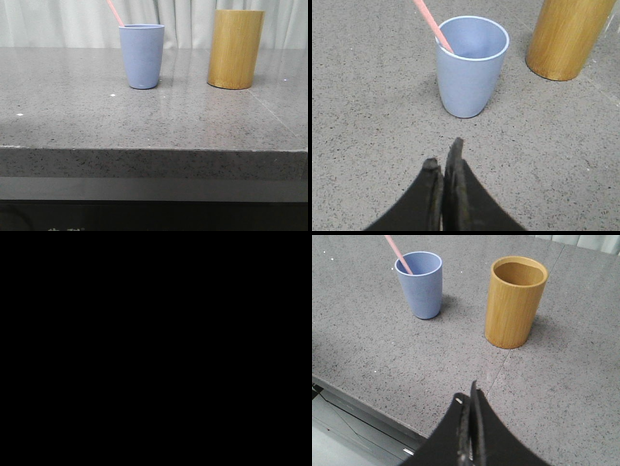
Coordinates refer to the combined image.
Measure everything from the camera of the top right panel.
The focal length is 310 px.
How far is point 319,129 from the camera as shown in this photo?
0.36 metres

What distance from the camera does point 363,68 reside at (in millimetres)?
436

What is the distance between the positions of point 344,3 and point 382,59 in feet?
0.57

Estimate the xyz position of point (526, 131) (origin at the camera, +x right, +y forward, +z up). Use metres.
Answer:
(0.074, 0.388, -0.019)

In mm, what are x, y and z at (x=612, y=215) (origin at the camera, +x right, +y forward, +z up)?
(147, 326, -101)

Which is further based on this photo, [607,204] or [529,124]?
[529,124]

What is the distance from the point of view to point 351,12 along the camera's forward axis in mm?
525

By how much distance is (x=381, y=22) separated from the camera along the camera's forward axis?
20.23 inches

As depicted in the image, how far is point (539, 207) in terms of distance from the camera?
0.32 meters

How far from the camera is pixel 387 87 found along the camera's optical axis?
416mm

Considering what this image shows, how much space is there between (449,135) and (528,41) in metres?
0.23

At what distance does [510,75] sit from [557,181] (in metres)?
0.17

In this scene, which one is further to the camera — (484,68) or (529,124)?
(529,124)

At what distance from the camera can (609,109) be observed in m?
0.42

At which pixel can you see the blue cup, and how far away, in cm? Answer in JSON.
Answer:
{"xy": [470, 68], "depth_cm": 31.0}

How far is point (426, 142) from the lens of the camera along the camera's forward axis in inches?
14.28

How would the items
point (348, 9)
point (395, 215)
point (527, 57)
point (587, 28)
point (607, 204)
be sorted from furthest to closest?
point (348, 9) > point (527, 57) > point (587, 28) > point (607, 204) > point (395, 215)

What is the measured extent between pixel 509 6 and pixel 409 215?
56.2 centimetres
